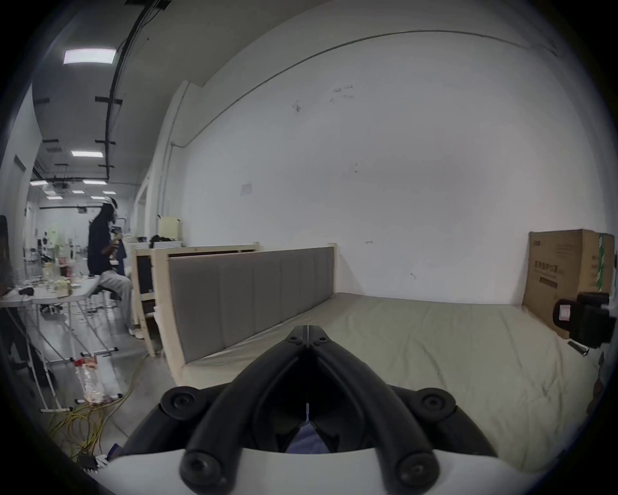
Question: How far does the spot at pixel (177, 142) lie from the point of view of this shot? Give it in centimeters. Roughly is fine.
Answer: About 311 cm.

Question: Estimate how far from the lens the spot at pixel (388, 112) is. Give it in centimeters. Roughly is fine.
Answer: About 112 cm.

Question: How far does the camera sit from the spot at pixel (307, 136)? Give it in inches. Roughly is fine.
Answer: About 60 in.

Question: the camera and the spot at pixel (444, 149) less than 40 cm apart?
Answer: No.

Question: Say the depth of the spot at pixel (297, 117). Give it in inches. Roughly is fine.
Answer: About 62 in.

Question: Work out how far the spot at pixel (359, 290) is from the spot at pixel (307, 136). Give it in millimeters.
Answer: About 1448 mm.

